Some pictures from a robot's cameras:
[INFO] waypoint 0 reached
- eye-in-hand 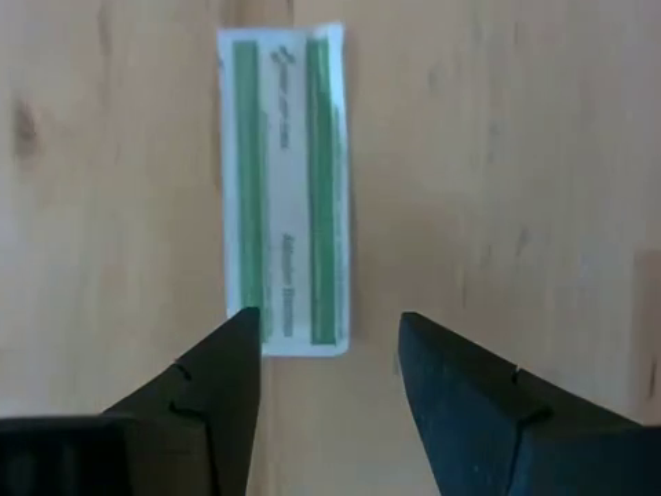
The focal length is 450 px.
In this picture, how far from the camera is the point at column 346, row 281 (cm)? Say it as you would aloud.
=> Thirteen centimetres
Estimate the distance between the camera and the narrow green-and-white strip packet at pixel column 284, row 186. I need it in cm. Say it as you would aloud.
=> Thirteen centimetres
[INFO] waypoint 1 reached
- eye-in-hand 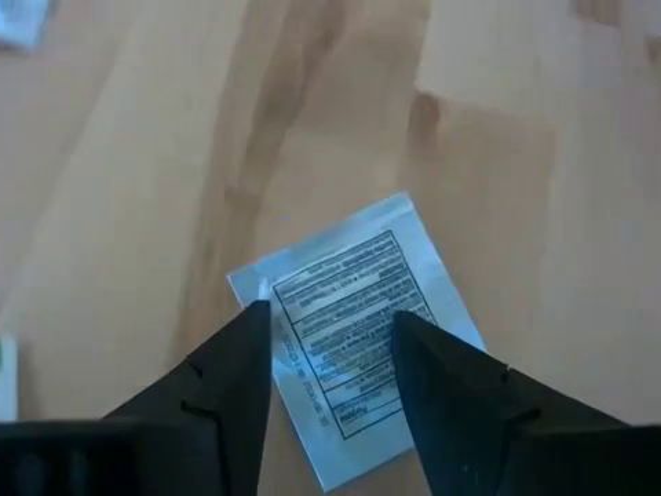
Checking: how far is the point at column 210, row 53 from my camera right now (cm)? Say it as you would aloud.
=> Twelve centimetres
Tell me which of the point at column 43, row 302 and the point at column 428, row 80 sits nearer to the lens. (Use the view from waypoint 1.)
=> The point at column 43, row 302
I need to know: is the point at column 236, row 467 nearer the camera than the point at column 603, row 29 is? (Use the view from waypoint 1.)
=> Yes
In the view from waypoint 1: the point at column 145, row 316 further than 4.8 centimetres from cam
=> Yes
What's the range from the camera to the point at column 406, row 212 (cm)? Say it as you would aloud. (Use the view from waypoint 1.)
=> Eleven centimetres
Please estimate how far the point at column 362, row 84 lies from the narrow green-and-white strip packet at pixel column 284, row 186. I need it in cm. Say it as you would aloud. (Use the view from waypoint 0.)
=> Three centimetres
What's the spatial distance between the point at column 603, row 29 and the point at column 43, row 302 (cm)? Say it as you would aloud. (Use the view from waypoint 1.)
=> Seventeen centimetres
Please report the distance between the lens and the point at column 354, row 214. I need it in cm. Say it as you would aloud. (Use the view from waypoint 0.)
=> Twelve centimetres
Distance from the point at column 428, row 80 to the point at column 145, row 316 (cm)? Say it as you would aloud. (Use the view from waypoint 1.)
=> Ten centimetres
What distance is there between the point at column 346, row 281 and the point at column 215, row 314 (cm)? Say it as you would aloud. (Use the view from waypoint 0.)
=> Four centimetres
